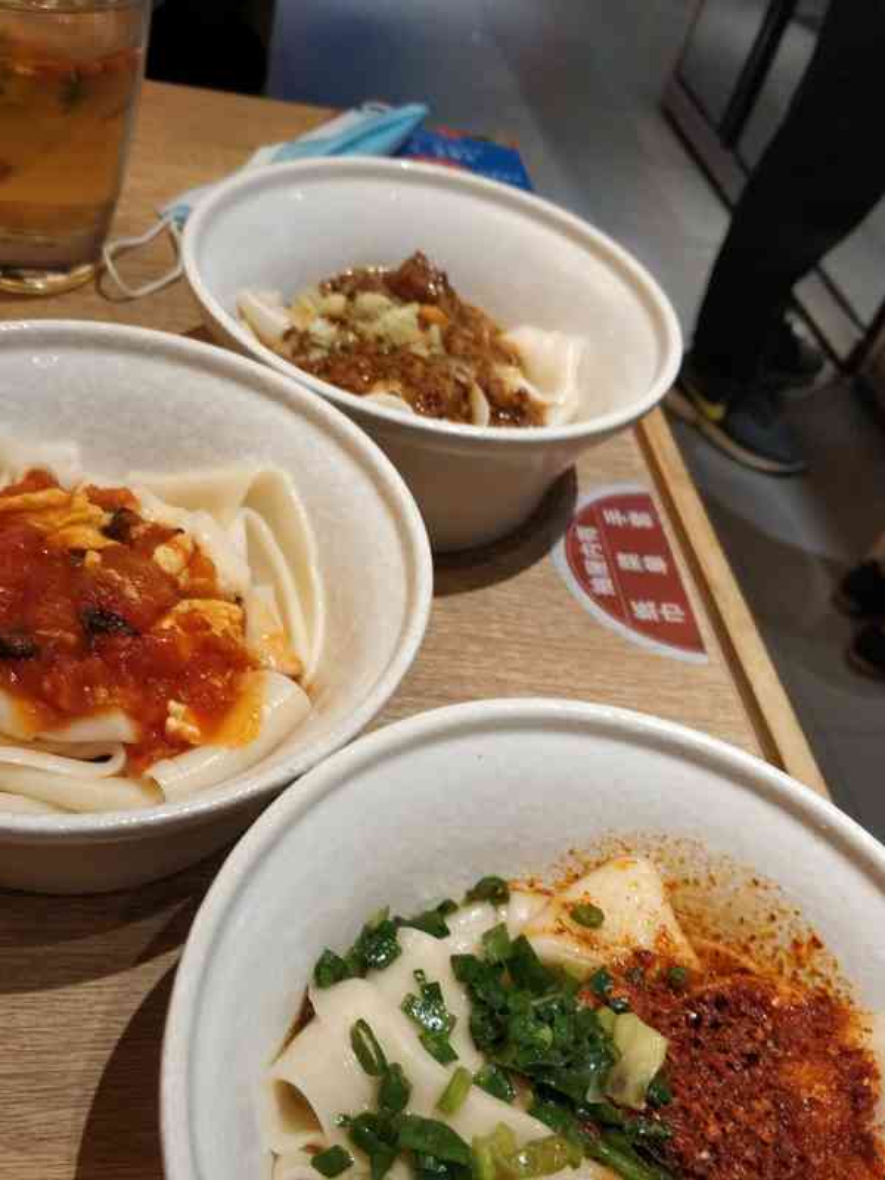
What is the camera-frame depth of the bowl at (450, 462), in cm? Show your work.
Opposite edges: (210, 186), (540, 504)
Physical size parallel to the image plane ~ 16.8 cm
Apparent size = sqrt((540 - 210)**2 + (504 - 186)**2) = 458 px
Focal length ~ 1080 px
Distance from the camera = focal length * physical size / apparent size = 1080 * 16.8 / 458 = 39.6 cm
